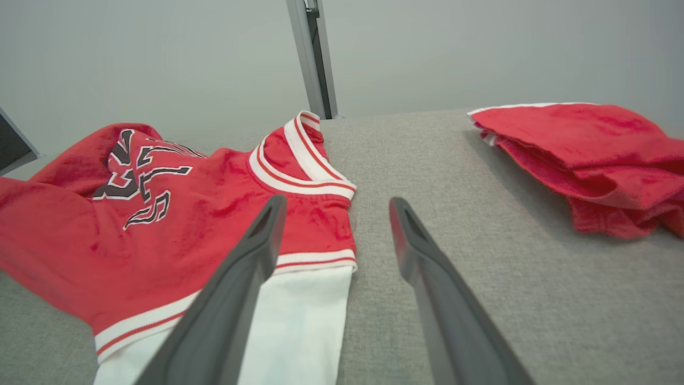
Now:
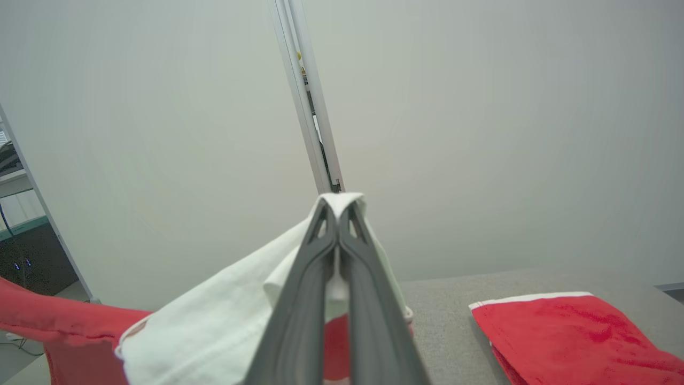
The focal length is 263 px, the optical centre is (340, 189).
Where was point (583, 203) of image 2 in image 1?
[593, 55]
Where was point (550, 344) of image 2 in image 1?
[572, 131]
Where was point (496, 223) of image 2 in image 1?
[495, 70]
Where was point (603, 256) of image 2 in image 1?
hidden
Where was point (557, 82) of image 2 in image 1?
out of view
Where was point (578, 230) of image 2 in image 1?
[578, 87]
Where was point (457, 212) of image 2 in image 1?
[454, 52]
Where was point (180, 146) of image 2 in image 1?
out of view
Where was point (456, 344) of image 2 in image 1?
[447, 149]
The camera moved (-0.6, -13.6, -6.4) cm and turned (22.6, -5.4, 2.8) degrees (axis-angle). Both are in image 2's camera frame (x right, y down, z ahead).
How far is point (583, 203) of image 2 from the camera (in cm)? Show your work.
Same point in image 1: (593, 55)
Lens distortion: too large to triangulate
Depth: about 63.6 cm
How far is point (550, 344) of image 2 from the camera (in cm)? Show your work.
Same point in image 1: (572, 131)
Lens distortion: too large to triangulate
Depth: about 25.9 cm
